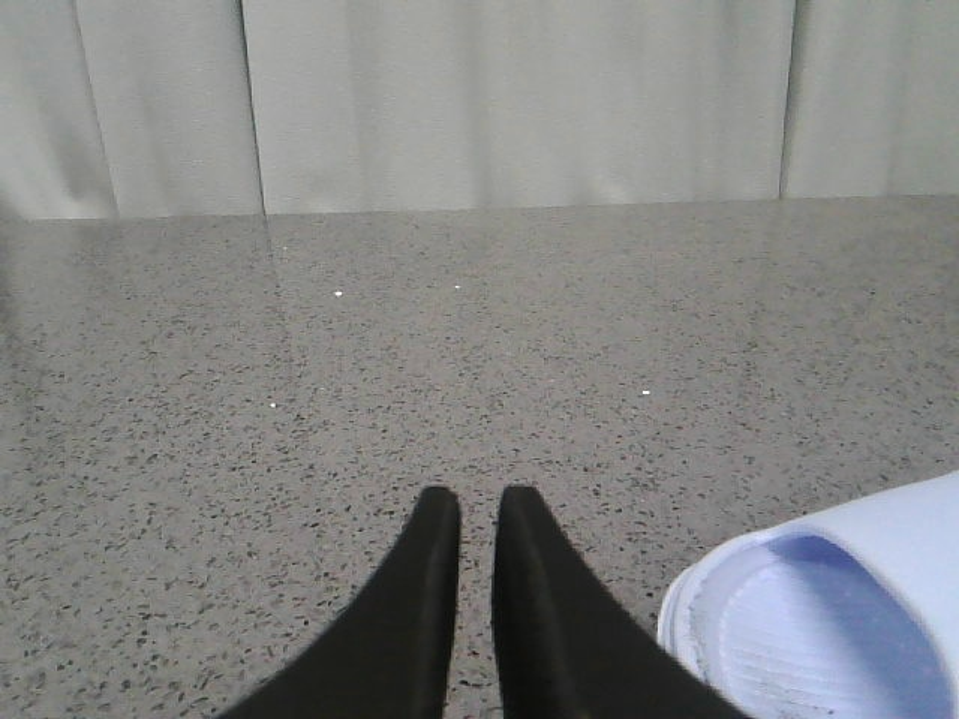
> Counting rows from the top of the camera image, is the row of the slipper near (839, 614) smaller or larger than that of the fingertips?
larger
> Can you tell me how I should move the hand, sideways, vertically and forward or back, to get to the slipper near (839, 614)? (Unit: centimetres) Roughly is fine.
9 right, 6 down and 5 forward
